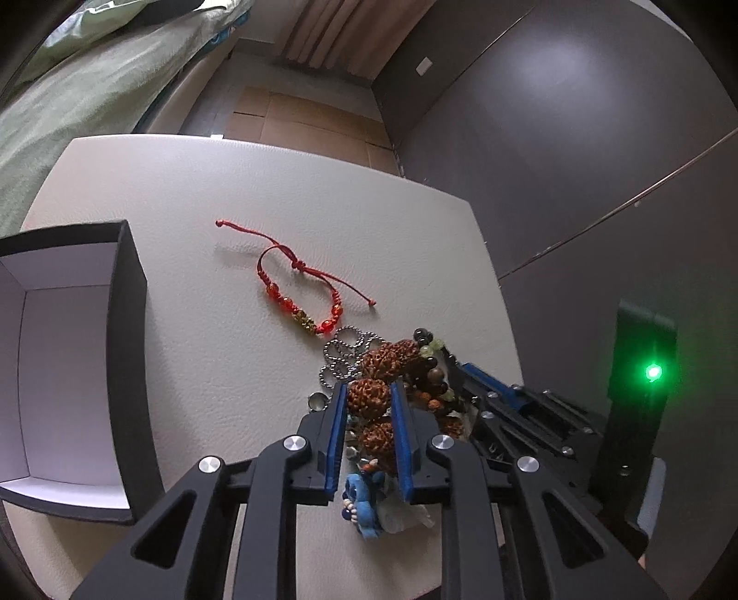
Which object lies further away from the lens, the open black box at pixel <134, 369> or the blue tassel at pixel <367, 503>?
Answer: the blue tassel
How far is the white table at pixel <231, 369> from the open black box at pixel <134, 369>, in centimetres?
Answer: about 5.5 centimeters
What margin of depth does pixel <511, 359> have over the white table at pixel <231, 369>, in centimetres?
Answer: about 11.3 centimeters
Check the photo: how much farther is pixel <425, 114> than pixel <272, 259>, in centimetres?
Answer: about 72.3 centimeters
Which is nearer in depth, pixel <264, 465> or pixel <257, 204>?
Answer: pixel <264, 465>
